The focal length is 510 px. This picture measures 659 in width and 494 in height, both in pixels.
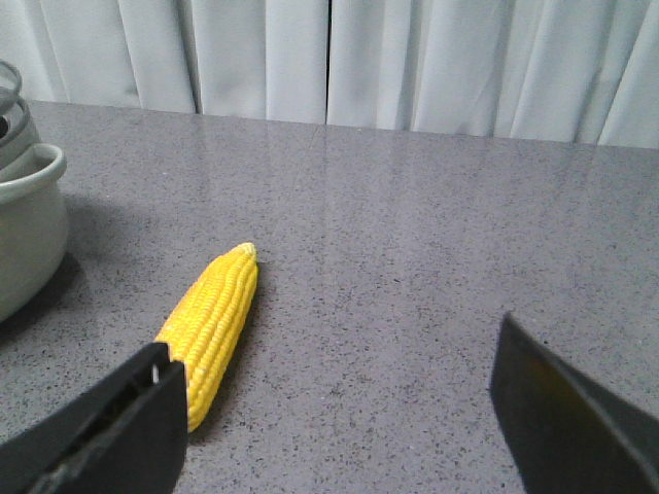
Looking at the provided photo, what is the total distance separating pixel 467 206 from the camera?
0.566 meters

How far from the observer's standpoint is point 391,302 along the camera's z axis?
425 mm

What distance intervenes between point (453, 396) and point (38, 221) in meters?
0.323

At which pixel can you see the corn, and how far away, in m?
(211, 324), 0.333 m

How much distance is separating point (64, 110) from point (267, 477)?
672 millimetres

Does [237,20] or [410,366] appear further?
[237,20]

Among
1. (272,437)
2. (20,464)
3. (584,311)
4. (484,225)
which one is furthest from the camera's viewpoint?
(484,225)

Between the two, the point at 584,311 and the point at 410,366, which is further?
the point at 584,311

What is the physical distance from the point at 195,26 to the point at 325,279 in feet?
1.515

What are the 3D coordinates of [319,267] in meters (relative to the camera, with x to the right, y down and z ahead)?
(-0.006, 0.029, 0.462)

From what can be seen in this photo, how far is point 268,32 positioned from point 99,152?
0.276m

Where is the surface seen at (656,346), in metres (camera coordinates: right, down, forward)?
(0.253, 0.085, 0.393)

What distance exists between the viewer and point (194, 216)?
52.8cm

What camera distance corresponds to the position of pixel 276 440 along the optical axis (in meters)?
0.313

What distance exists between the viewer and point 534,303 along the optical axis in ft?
1.411

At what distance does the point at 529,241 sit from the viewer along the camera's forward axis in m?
0.509

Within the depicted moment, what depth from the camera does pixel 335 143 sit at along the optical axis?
2.293ft

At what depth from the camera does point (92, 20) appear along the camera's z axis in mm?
730
